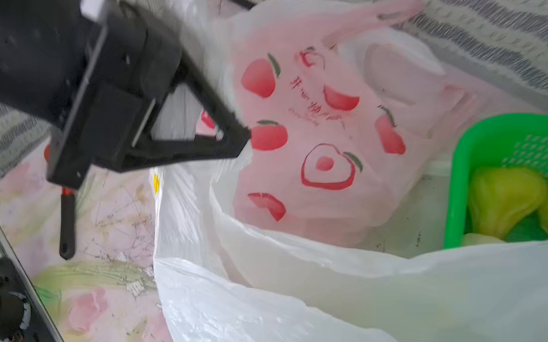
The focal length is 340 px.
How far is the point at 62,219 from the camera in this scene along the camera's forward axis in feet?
1.593

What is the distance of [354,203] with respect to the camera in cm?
43.1

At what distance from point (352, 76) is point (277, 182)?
0.181m

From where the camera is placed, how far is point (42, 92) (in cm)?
11.8

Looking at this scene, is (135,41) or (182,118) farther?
(182,118)

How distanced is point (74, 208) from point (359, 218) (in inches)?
17.22

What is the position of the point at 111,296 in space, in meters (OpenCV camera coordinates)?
(-0.238, 0.172, 0.444)

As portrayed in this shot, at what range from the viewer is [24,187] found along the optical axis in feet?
1.737

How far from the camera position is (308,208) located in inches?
16.73

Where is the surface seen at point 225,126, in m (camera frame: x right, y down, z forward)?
(-0.028, -0.023, 0.189)

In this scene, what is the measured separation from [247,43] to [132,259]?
0.355 meters

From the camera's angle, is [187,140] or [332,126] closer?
[187,140]

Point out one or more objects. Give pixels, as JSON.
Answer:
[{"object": "lemon-print bag", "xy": [366, 321]}]

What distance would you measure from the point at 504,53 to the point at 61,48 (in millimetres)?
640

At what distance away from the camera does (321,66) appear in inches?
21.01

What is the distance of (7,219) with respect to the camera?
1.643 ft

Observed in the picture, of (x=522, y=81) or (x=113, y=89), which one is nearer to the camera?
(x=113, y=89)

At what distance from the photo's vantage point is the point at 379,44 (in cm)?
61.2
